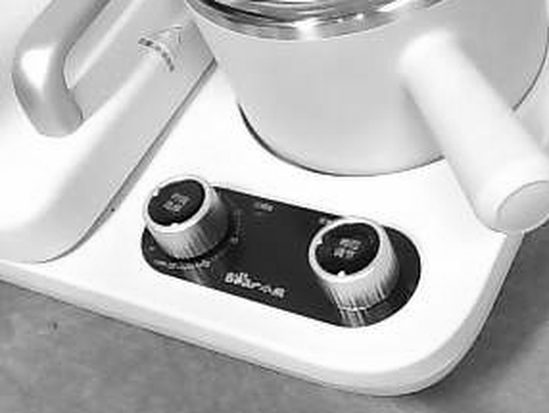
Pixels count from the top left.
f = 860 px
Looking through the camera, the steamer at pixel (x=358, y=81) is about 0.341 meters away.
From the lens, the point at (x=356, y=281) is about 0.329 meters away.
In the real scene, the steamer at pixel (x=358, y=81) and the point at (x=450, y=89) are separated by 0.040 meters, point to point.
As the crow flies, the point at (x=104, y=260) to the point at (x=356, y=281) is 0.129 meters.
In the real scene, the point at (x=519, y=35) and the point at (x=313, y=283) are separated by 0.135 meters, point to point.
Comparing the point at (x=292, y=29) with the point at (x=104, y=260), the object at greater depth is the point at (x=104, y=260).
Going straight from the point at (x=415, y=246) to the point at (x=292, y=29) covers 0.098 meters.
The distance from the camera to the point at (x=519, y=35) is 0.362 meters.
